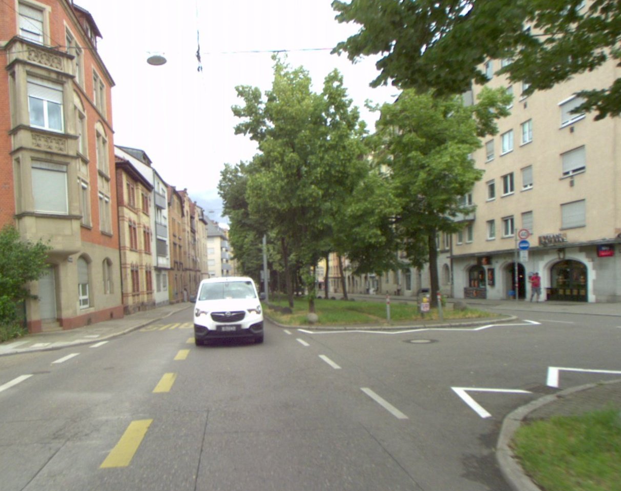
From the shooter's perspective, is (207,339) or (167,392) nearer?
(167,392)

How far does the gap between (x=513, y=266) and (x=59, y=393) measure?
33190mm

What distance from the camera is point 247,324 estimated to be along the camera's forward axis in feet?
44.7

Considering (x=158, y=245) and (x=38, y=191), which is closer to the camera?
(x=38, y=191)

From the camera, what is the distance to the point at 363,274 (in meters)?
71.9

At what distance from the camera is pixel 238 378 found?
799cm

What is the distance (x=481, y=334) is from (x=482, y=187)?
96.1 ft

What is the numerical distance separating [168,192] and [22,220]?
3106 cm

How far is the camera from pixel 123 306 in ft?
85.3

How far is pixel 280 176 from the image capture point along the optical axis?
17.3 m

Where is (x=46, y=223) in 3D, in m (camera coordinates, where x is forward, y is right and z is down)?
(16.20, -10.01, -0.90)

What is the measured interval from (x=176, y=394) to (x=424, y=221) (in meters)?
14.0

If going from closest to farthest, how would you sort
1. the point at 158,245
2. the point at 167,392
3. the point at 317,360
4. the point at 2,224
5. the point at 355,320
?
the point at 167,392
the point at 317,360
the point at 355,320
the point at 2,224
the point at 158,245

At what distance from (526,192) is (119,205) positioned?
25697mm

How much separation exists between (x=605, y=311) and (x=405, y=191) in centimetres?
711

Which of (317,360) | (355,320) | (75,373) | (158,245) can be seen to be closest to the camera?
(317,360)

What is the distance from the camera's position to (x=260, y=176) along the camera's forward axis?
54.3ft

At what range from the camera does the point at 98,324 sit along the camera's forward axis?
20.5m

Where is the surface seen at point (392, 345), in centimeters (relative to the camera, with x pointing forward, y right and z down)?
(950, 147, 198)

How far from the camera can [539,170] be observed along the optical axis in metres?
31.7

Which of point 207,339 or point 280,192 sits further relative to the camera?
point 280,192

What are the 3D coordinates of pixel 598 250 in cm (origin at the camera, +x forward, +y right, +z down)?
(2700, 1379, 47)

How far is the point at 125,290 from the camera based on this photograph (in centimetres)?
2934
